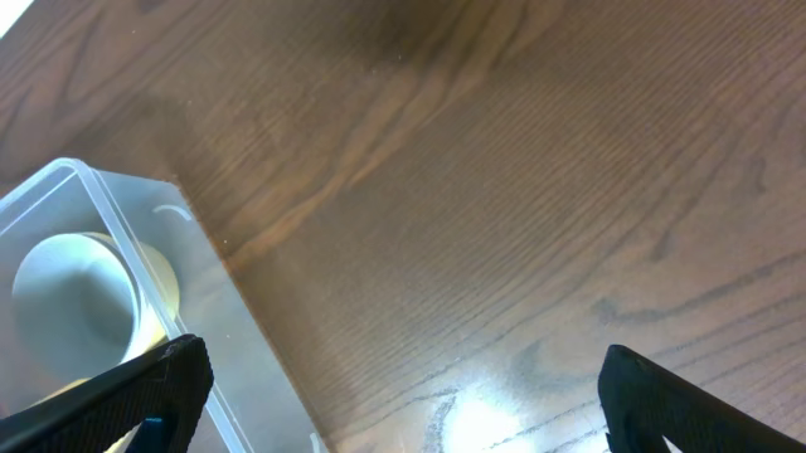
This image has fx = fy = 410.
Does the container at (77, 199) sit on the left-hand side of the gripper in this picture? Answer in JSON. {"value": true}
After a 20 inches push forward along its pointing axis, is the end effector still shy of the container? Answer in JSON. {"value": false}
